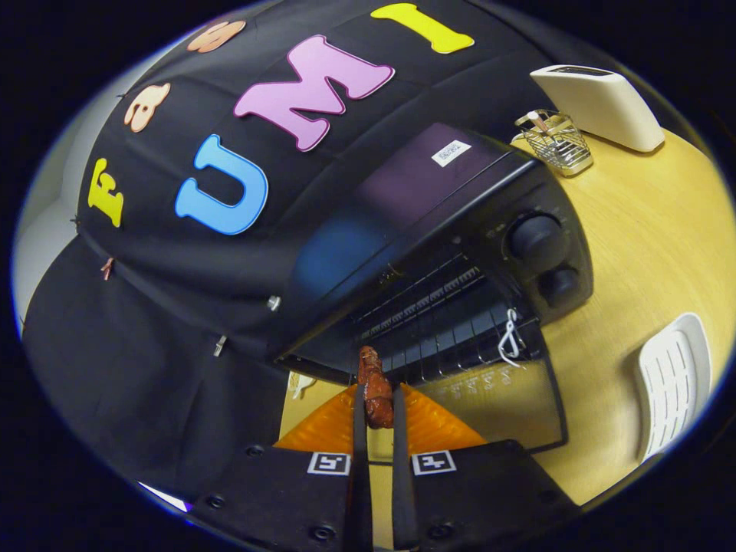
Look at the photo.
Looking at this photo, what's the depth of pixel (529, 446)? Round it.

0.14m

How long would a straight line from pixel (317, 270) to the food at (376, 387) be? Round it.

0.16m

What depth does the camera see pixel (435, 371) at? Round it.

0.26m

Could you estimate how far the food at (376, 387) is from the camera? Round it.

0.12m

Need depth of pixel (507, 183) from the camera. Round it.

0.11m

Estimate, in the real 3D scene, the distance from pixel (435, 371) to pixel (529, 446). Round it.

0.15m

